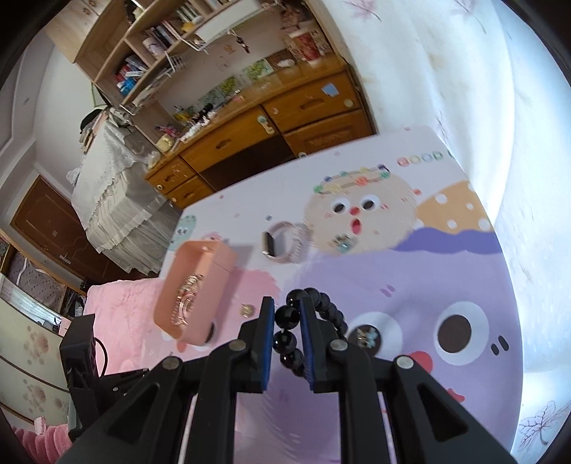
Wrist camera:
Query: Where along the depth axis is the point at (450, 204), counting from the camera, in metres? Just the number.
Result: 0.225
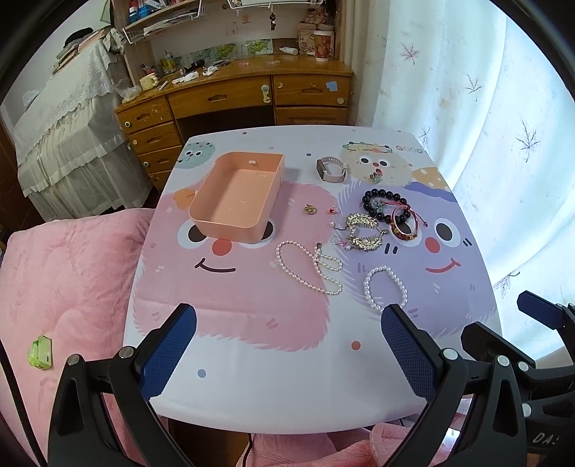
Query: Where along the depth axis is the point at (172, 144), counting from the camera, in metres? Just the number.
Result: 0.993
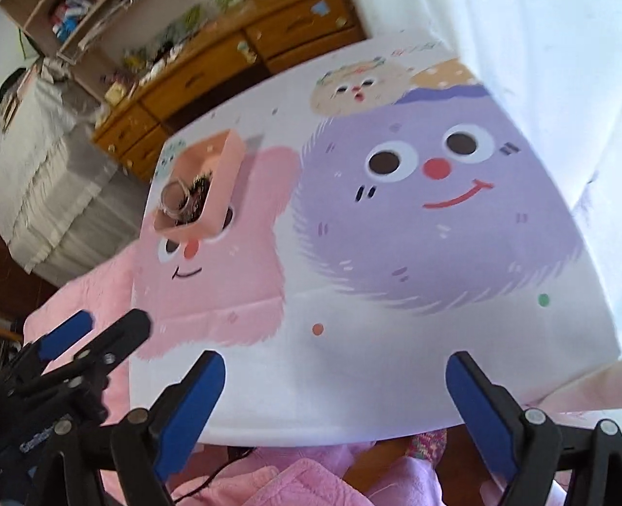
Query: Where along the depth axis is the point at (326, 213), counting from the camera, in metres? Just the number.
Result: 0.352
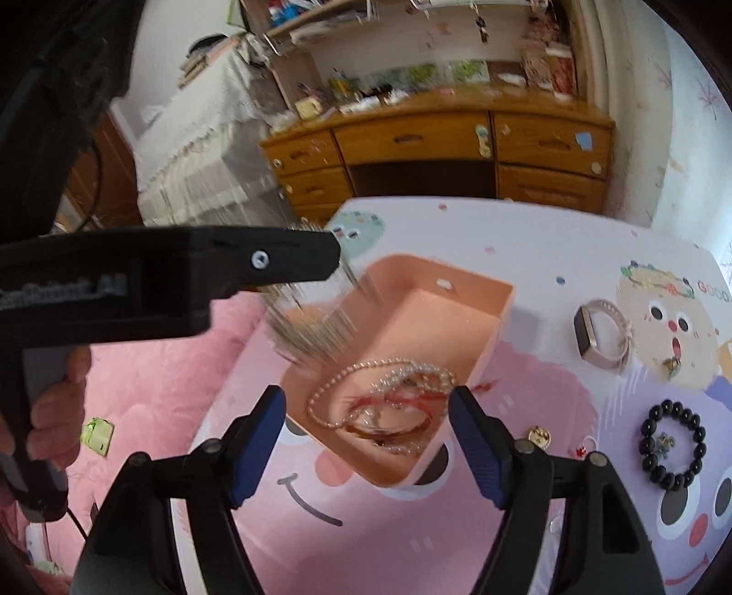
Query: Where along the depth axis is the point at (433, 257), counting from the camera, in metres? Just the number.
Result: 0.314
